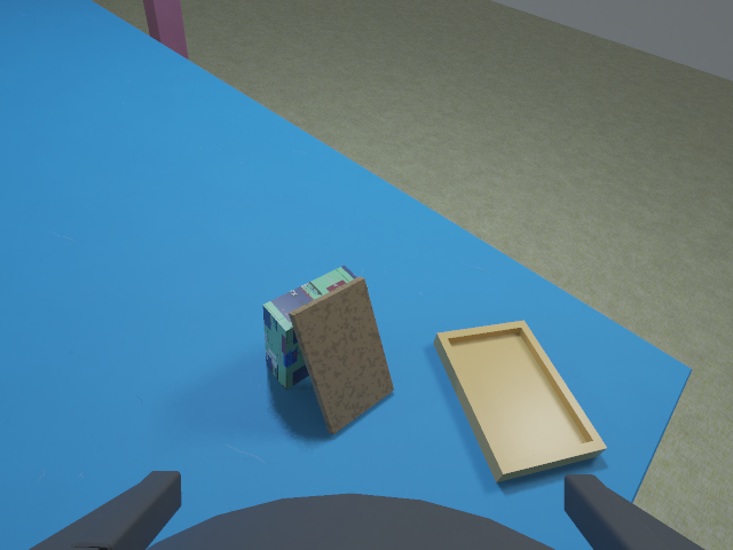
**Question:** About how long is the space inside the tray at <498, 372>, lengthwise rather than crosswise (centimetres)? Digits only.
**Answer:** 12.5

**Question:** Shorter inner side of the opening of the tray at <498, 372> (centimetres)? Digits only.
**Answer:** 8.5

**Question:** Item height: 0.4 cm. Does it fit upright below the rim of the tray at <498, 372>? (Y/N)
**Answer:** Y

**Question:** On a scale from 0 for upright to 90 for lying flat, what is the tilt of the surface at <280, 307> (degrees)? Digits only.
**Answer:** 90

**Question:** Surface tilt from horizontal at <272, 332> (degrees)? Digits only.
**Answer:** 90

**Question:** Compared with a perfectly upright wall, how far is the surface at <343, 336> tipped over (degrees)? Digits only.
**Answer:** 32

